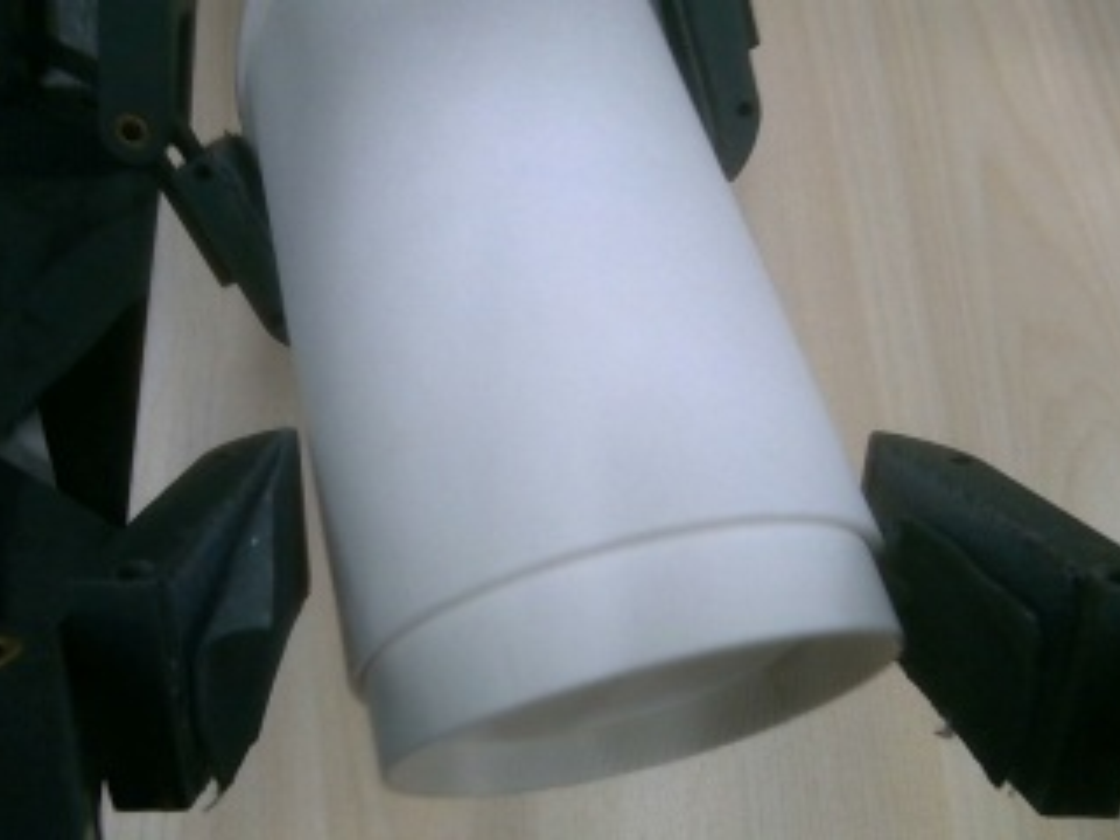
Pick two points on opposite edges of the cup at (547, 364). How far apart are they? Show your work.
Real span: about 5.3 cm
Endpoints: (306, 413), (783, 318)
Span in the image = sqrt((783 - 306)^2 + (413 - 318)^2) = 486 px
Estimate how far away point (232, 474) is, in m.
0.082
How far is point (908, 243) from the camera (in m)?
0.221
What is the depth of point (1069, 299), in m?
0.224
